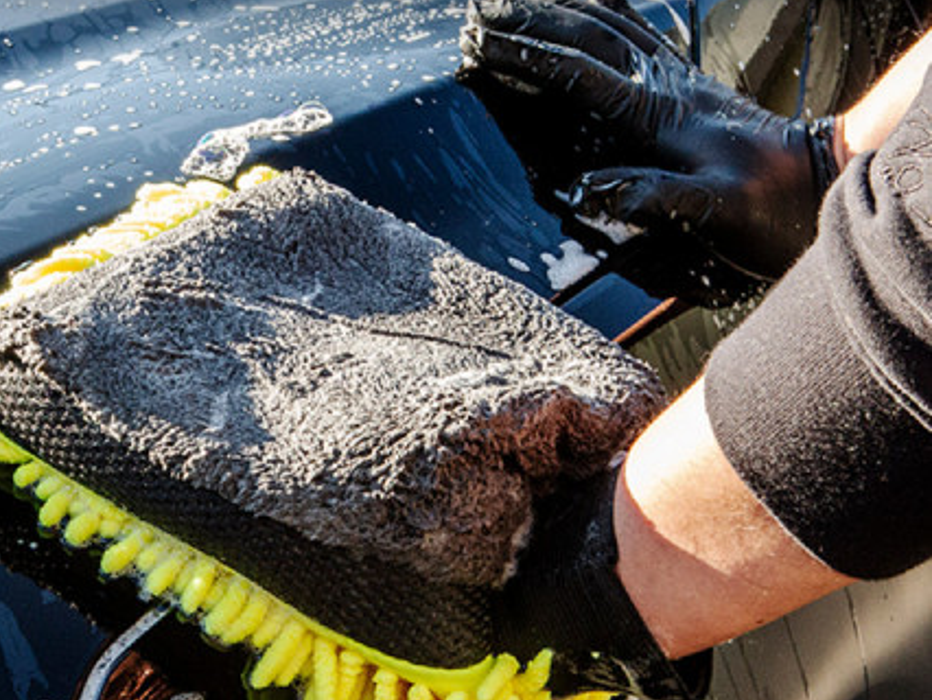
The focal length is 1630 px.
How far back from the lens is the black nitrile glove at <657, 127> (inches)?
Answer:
About 30.4 in from the camera.
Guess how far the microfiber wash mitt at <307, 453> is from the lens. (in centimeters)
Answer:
The microfiber wash mitt at <307, 453> sits about 49.0 cm away.
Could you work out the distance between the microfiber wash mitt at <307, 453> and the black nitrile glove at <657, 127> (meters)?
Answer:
0.358 m
